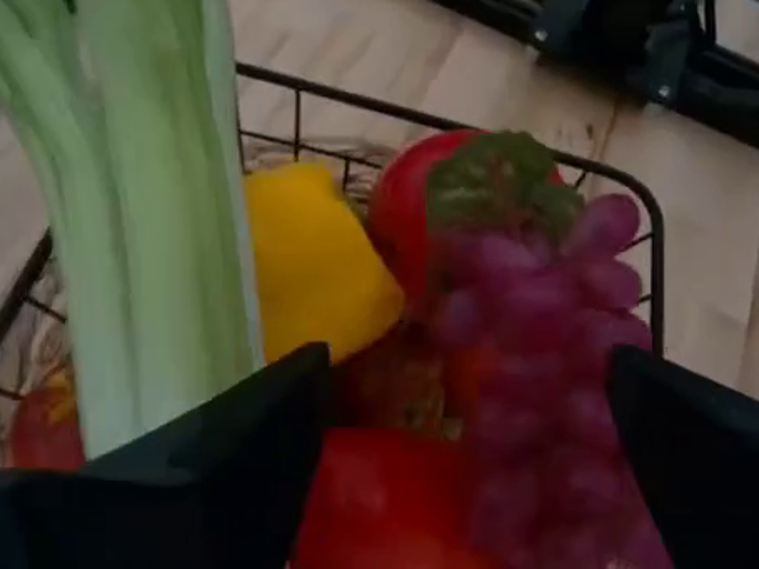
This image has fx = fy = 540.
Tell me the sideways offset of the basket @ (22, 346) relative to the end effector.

0.215 m to the left

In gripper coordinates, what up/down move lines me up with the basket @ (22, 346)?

0.068 m down

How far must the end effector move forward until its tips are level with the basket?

0.144 m

